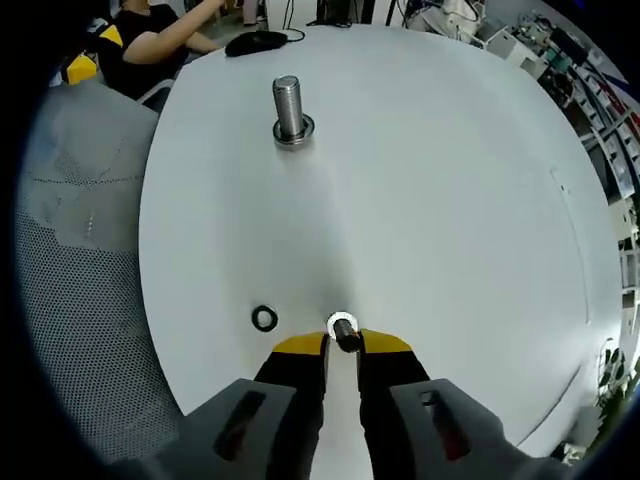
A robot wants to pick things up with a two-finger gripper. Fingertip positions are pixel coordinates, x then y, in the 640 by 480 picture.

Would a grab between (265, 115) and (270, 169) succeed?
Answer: No

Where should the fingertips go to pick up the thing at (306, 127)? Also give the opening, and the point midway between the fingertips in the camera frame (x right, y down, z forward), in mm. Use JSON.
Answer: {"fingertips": [[264, 117], [315, 107]], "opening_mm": 41, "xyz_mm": [-35, -99, 144]}

